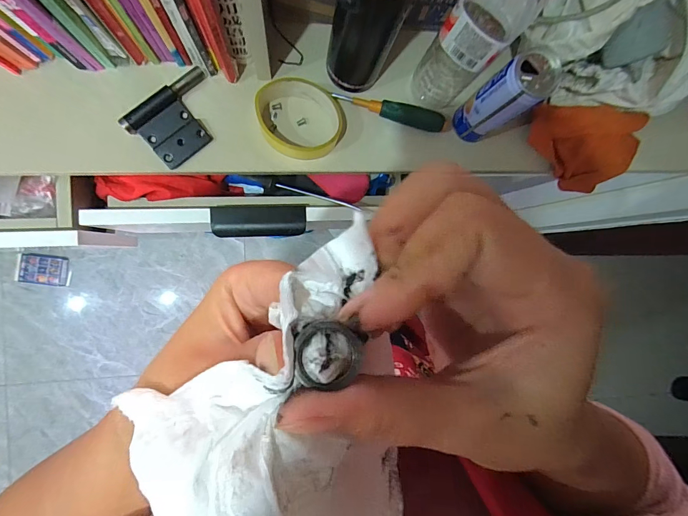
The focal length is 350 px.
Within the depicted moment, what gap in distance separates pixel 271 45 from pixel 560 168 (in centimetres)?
41.6

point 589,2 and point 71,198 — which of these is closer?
point 589,2

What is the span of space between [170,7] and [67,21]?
0.103 meters

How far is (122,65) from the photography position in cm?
41.1

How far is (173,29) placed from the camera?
355mm

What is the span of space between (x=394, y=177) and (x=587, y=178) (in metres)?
0.270

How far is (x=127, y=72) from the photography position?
0.412 m

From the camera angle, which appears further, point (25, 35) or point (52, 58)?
point (52, 58)

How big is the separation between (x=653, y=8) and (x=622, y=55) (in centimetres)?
4.5

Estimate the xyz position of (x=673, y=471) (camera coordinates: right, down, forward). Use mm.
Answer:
(222, 144, 238)

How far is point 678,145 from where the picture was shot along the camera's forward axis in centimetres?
57.1

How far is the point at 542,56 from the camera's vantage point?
13.47 inches

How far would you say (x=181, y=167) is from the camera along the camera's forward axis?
41.8 centimetres

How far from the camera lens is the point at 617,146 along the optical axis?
479mm

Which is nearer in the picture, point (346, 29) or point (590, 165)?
point (346, 29)

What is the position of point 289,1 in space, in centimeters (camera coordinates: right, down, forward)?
(-6.1, -29.0, 40.0)

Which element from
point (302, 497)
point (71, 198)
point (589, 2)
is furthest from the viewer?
point (71, 198)

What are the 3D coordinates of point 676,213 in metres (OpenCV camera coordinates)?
(0.691, -0.091, 0.734)

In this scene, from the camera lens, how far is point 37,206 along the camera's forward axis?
43.9 cm

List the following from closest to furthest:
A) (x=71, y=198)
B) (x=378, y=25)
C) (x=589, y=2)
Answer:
(x=378, y=25)
(x=589, y=2)
(x=71, y=198)

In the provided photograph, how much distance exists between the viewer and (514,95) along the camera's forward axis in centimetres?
35.0

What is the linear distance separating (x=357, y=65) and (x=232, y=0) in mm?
139

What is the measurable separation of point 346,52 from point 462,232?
1.203ft
